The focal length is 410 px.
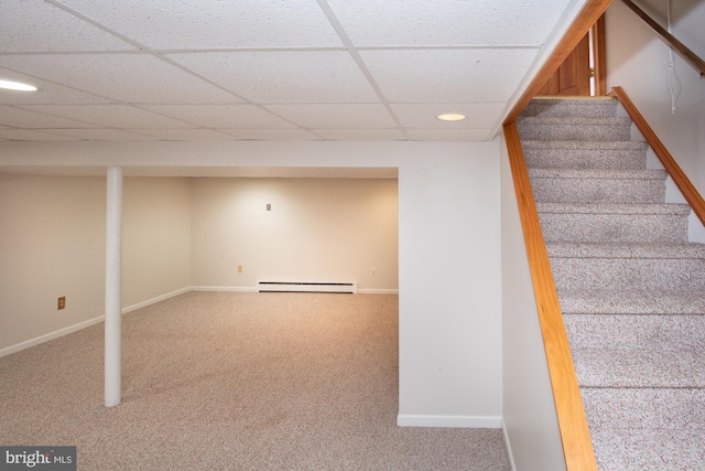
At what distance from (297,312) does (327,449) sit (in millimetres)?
3527

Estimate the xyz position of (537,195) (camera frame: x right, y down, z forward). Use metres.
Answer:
(1.24, -0.27, 2.77)

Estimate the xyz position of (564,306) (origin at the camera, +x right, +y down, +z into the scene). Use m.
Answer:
(1.02, 0.34, 1.97)

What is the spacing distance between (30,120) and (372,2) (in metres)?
2.50

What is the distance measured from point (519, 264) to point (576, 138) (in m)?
1.60

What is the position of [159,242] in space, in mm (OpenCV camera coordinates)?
(-3130, 107, 6672)

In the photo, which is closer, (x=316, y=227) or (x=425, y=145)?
(x=425, y=145)

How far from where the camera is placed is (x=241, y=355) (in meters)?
4.39

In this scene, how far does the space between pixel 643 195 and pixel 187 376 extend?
3940mm

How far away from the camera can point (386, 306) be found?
6562 millimetres

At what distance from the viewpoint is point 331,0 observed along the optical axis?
1.05m

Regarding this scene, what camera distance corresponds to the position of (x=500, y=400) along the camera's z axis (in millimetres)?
2992

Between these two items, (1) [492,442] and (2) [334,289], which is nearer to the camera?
(1) [492,442]

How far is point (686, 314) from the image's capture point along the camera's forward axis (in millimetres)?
1886

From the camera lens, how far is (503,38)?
1.26 m

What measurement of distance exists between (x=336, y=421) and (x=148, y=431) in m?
1.32

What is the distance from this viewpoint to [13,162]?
3318 mm

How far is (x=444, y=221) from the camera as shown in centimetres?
302

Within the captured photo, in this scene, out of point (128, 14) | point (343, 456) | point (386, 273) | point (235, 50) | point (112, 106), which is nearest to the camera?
point (128, 14)

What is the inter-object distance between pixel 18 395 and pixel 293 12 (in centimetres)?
398

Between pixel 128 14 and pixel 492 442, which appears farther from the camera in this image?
pixel 492 442

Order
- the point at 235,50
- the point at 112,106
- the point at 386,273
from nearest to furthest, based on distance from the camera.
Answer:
1. the point at 235,50
2. the point at 112,106
3. the point at 386,273

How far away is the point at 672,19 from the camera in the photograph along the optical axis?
265cm
